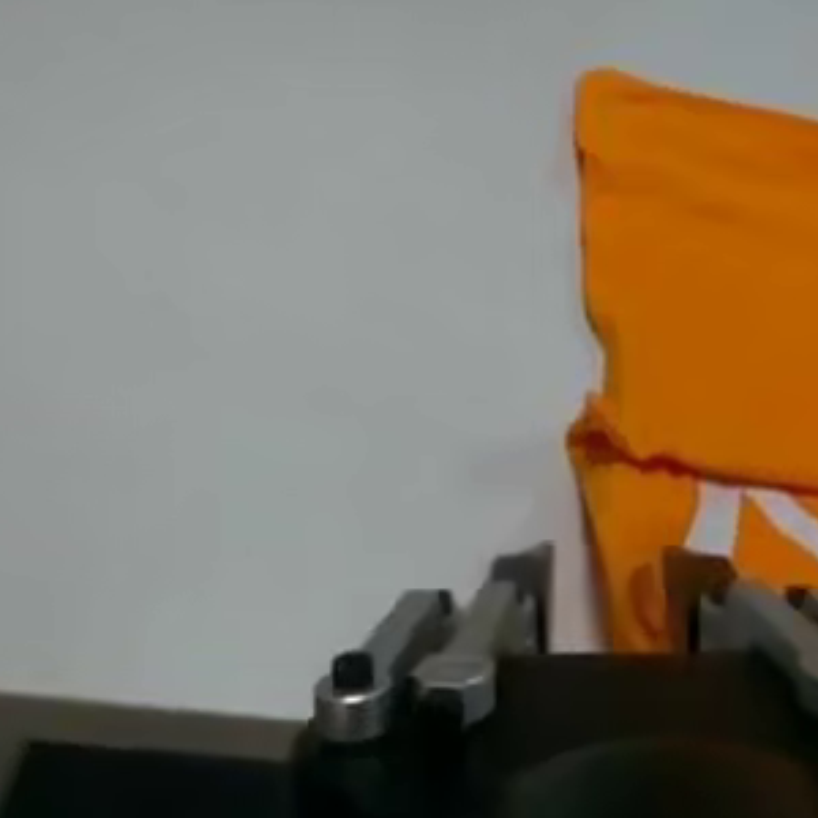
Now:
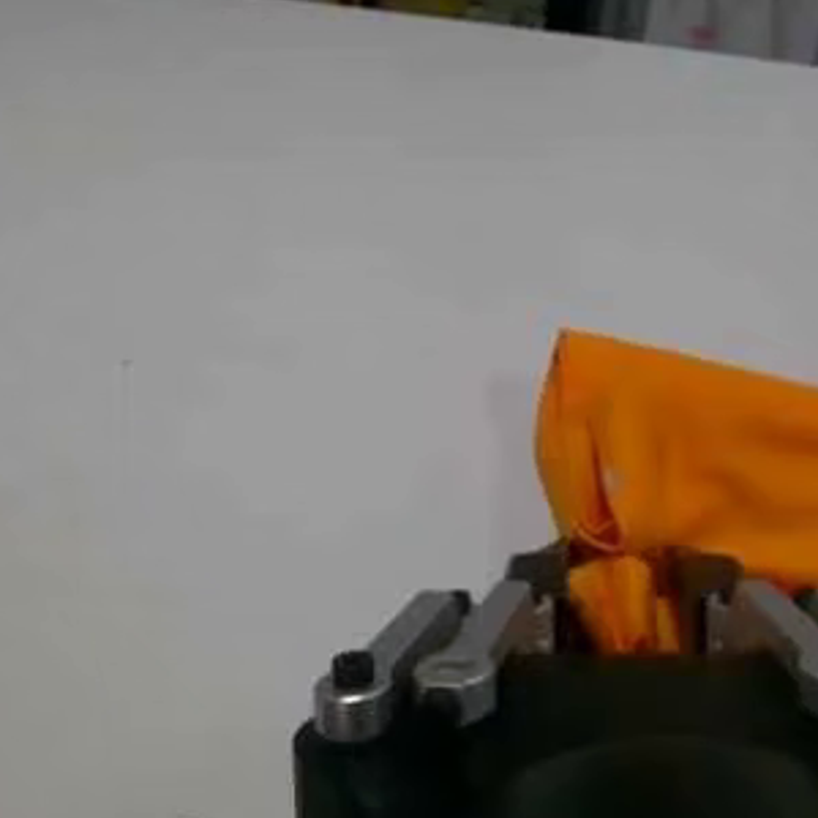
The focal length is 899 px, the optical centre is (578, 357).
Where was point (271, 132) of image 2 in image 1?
[356, 18]
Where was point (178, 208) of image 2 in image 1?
[285, 87]
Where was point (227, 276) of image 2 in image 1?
[334, 151]
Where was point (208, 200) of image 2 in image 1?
[310, 81]
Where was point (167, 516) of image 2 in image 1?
[312, 341]
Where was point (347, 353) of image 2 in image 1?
[438, 223]
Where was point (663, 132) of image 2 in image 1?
[705, 39]
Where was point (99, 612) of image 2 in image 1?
[272, 405]
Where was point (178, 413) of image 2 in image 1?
[310, 262]
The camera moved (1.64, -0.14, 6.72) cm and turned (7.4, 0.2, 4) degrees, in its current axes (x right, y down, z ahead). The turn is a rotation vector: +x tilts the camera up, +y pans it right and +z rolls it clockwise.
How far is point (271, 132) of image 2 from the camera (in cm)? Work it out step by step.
In image 1: (356, 18)
Lens distortion: small
Corrected for the turn = (356, 18) rotated by (-7.4, -0.2, -4) degrees = (343, 160)
Disparity in x = 343 - 271 = 72 px
Pixels from centre = 343 - 578 = -235 px
Depth = (focal length · move right - pixels from centre · move ahead) / disparity = (899 · 1.64 - (-235) · 6.72) / 72 = (1474.36 - (-1579.2)) / 72 = 3053.56 / 72 = 42.4 cm
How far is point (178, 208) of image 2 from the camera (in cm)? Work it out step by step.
In image 1: (285, 87)
Lens distortion: small
Corrected for the turn = (285, 87) rotated by (-7.4, -0.2, -4) degrees = (276, 230)
Disparity in x = 276 - 178 = 98 px
Pixels from centre = 276 - 578 = -302 px
Depth = (focal length · move right - pixels from centre · move ahead) / disparity = (899 · 1.64 - (-302) · 6.72) / 98 = (1474.36 - (-2029.44)) / 98 = 3503.8 / 98 = 35.8 cm
